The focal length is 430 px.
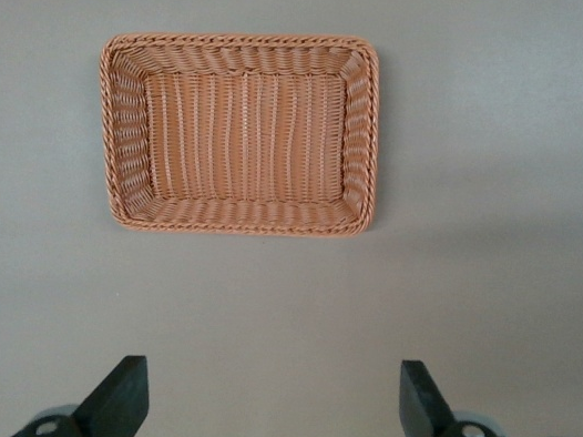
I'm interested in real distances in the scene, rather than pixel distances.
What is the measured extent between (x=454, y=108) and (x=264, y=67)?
0.26 m

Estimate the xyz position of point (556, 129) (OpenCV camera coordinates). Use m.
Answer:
(0.359, -0.121, 0.569)

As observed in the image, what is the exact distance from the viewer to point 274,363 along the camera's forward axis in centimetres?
64.9

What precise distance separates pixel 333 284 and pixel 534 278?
0.29m

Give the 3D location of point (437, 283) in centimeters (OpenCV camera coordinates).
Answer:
(21.0, 9.3, 61.2)

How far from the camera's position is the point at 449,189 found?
1.936ft

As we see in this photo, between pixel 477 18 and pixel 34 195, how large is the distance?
66.1 centimetres

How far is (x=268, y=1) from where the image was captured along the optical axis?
1.859 feet

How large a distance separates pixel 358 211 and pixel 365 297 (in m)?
0.14

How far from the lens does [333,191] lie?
1.975ft

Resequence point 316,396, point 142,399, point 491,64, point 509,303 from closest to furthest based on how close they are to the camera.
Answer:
point 142,399 → point 491,64 → point 509,303 → point 316,396

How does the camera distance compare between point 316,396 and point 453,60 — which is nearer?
point 453,60

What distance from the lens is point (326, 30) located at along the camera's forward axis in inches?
22.35

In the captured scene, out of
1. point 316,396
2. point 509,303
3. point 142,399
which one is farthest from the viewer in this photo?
point 316,396

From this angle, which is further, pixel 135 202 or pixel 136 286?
pixel 136 286

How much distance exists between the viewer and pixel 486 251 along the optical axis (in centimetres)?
60.1

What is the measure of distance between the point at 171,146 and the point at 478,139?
1.388 feet

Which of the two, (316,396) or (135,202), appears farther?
(316,396)

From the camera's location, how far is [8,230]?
0.64 metres

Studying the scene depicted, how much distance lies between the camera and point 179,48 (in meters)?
0.54

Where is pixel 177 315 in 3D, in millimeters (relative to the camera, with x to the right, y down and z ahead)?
(-170, 145, 646)

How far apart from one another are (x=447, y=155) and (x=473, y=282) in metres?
0.19

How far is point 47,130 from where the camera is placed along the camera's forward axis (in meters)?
0.61
